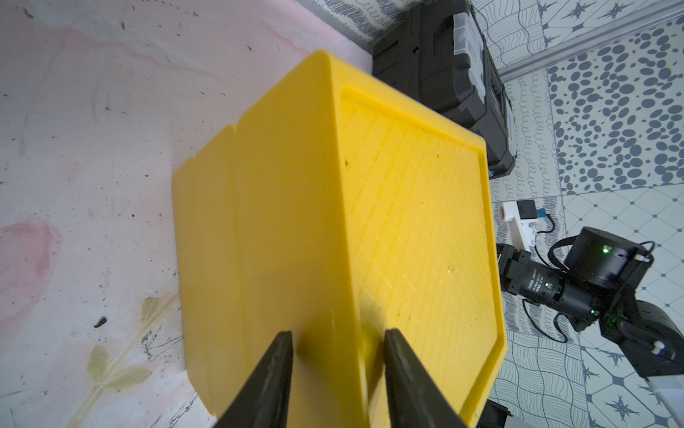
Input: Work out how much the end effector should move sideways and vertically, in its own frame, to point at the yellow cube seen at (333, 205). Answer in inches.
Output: Left: 0.1 inches and up: 2.1 inches.
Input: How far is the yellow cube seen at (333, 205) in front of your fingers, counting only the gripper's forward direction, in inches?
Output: Approx. 0.3 inches.
